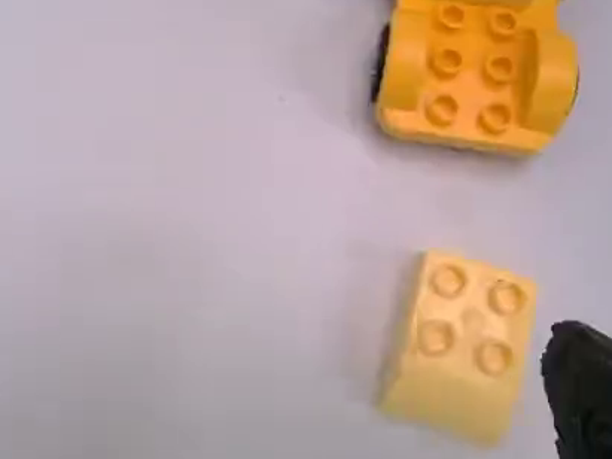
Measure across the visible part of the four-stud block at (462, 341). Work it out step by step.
True size ≈ 4.6 cm
Edges: (437, 428), (485, 264)
Size in pixels = √((485 - 437)² + (428 - 264)²) = 171 px
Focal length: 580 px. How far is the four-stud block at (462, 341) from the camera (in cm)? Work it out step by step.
Depth = focal length · true size / size in pixels = 580 · 4.6 / 171 = 15.6 cm
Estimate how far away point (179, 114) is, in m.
0.204
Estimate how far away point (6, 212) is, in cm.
19.6
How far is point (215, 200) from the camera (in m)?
0.194
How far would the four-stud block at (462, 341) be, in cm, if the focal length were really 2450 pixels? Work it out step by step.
Depth = focal length · true size / size in pixels = 2450 · 4.6 / 171 = 65.9 cm
